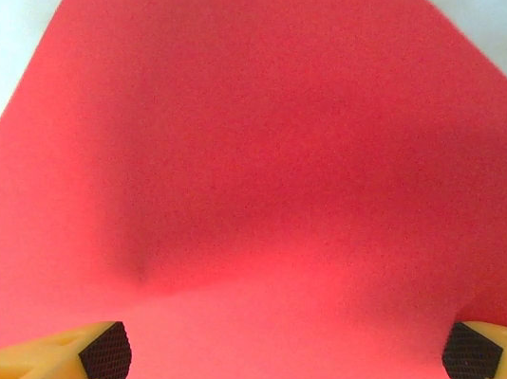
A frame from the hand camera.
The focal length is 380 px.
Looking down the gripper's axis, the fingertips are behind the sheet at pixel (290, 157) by 16 mm.
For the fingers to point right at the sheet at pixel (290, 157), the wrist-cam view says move up.
